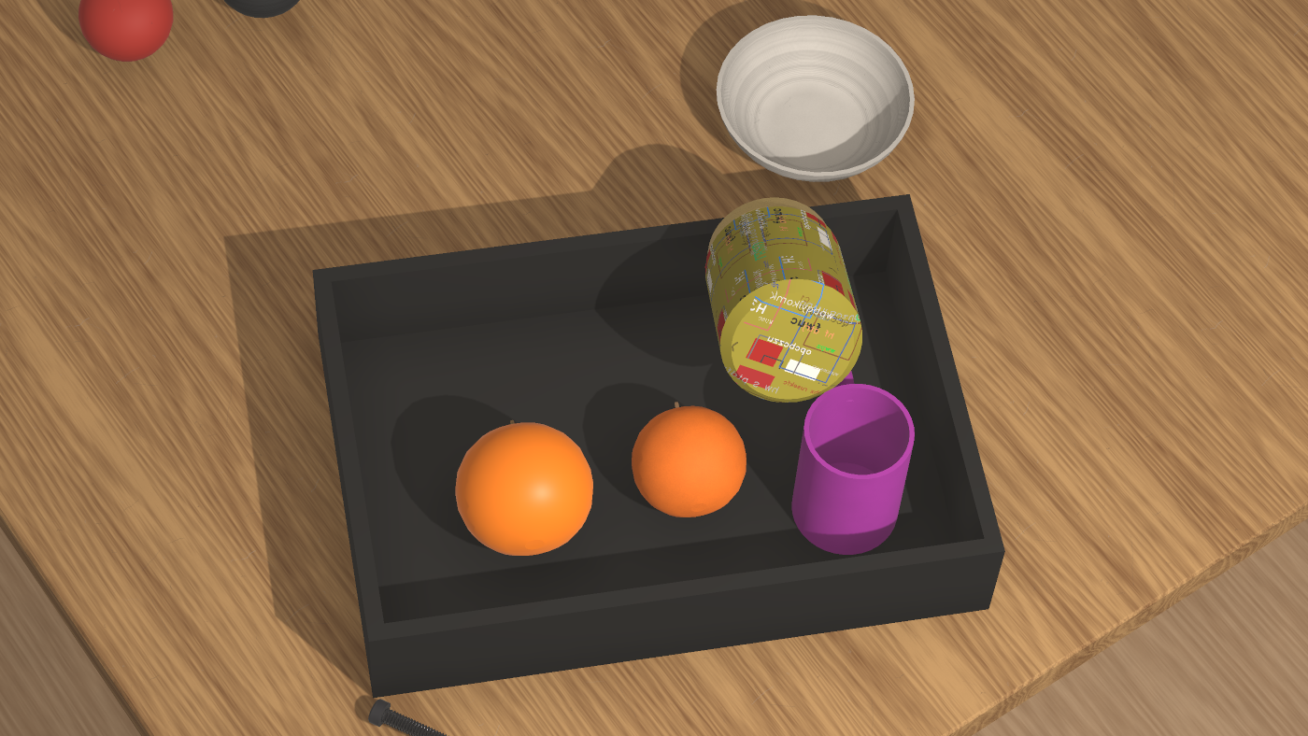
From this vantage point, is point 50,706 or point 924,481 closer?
point 924,481

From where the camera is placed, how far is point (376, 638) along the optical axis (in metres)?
1.90

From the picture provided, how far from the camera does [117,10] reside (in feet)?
7.06

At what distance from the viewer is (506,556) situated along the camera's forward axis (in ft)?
6.59

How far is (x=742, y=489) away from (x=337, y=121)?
0.38 m

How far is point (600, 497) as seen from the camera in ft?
6.67

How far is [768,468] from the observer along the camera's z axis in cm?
204.9

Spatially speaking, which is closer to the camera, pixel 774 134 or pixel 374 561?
pixel 374 561

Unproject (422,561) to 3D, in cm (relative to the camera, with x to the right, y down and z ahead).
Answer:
(-14.2, 11.9, 200.4)

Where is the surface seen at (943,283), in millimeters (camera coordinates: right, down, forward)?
(188, -55, 2131)

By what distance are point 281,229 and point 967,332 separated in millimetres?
450

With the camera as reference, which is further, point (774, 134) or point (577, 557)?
point (774, 134)

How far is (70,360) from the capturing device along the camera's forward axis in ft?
6.80

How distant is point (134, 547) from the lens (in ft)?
6.58

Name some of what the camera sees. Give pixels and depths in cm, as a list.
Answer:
- mug (855, 446): 203.1 cm

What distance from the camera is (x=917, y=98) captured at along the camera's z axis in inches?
86.93

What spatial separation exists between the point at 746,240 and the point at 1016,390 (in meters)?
0.23

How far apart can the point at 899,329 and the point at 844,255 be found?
5.9cm
